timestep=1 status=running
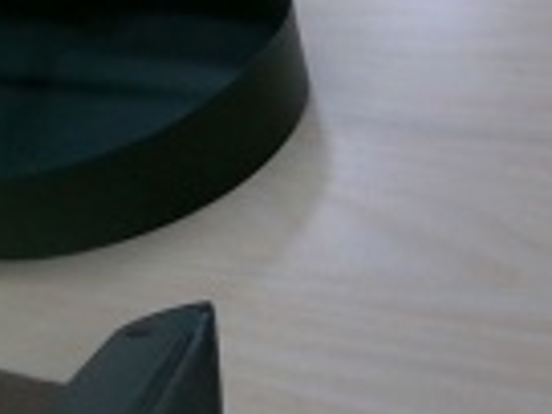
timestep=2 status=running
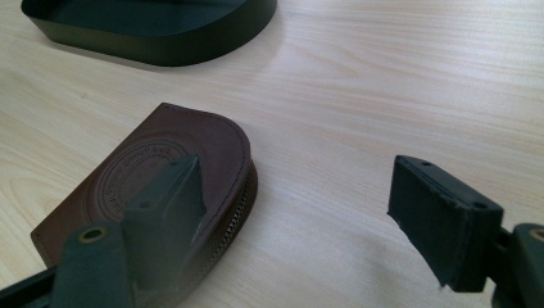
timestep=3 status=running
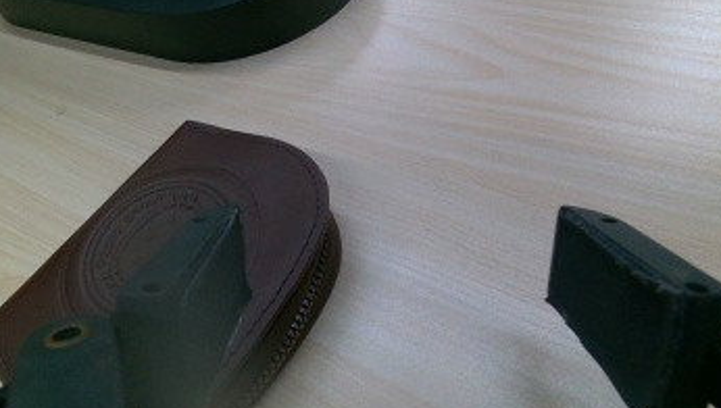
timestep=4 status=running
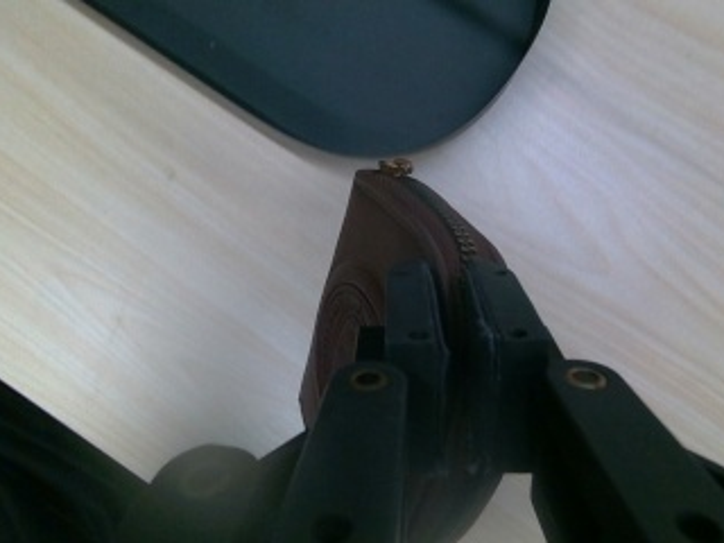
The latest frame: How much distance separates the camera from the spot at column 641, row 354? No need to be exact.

236 mm

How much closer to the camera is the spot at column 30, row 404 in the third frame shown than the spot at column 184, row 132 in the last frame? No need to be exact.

200 mm

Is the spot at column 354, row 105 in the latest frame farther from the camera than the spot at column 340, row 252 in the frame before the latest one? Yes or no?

yes

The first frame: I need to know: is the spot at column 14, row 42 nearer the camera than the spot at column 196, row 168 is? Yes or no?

no

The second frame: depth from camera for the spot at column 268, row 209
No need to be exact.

151 mm

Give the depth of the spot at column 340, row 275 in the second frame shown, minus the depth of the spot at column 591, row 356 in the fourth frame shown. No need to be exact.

-112 mm

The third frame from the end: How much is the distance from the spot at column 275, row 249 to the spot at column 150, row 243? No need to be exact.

82 mm

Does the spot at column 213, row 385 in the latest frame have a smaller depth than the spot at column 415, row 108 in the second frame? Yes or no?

no

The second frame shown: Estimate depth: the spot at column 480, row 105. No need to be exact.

163 mm

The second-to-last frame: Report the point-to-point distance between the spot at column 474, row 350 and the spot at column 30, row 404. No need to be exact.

112 mm

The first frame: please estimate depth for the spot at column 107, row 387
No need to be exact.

84 mm

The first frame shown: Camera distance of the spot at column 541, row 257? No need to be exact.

226 mm

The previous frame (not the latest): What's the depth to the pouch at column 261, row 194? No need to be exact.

147 mm

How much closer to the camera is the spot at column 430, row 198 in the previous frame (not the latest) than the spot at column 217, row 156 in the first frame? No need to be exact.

105 mm

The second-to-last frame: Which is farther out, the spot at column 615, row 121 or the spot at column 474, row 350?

the spot at column 615, row 121

